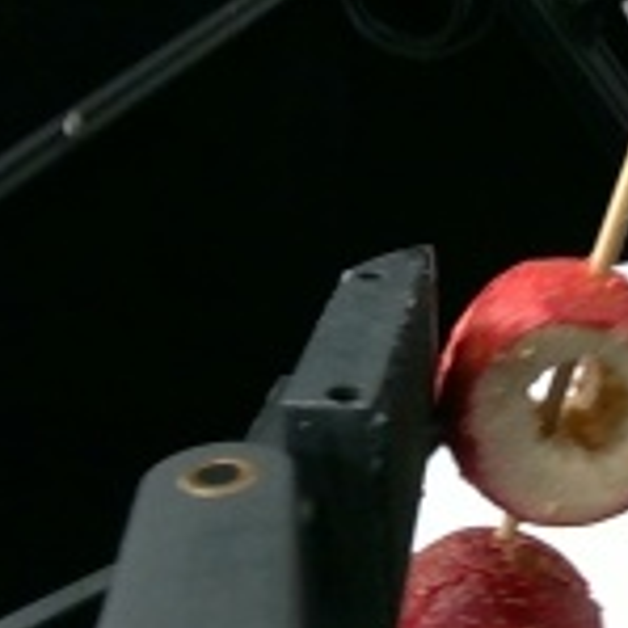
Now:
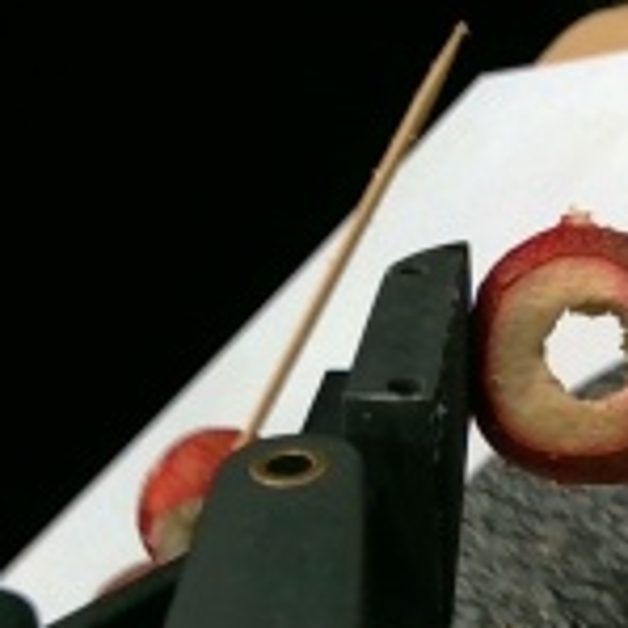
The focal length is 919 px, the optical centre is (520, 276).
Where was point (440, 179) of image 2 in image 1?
hidden
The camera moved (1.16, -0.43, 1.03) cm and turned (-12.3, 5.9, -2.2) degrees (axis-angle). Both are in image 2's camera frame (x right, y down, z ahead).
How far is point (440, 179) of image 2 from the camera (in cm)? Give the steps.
Match in image 1: hidden, so can't triangulate
Depth by eye ~ 56.5 cm
